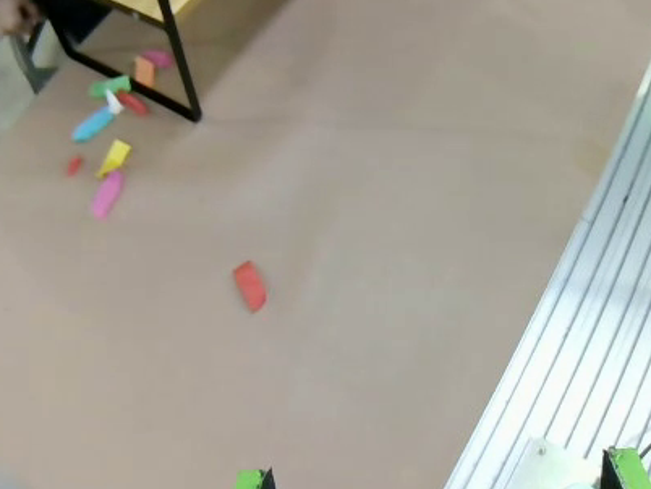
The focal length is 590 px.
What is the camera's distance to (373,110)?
61.6 cm

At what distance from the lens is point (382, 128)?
60.8cm

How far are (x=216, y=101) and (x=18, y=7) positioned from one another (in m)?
0.397

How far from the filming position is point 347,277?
55.5 centimetres

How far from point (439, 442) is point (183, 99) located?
0.441 meters

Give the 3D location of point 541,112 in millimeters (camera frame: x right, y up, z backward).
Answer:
(238, 152, -620)

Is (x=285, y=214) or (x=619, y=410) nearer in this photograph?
(x=285, y=214)

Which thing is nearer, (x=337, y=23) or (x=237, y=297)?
(x=237, y=297)

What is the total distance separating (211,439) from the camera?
1.655 ft

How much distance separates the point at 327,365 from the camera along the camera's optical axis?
0.528m

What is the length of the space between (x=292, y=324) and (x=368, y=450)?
0.135 m

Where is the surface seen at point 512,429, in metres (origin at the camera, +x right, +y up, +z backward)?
(0.217, -0.217, -0.641)

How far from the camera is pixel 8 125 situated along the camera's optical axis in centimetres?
159.0

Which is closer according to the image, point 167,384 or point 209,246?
point 167,384

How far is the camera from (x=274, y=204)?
57.9 cm

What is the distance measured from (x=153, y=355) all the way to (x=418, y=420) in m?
0.253

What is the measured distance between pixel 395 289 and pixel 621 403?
0.350 metres

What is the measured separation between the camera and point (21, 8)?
734 millimetres

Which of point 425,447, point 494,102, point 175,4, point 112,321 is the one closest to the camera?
point 175,4

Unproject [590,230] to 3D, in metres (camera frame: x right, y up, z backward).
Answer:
(0.349, 0.023, -0.727)

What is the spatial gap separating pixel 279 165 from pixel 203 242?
108 mm

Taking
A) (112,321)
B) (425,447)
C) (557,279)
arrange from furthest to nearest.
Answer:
(557,279) > (112,321) > (425,447)

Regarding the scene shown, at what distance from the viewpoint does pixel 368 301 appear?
0.547 metres
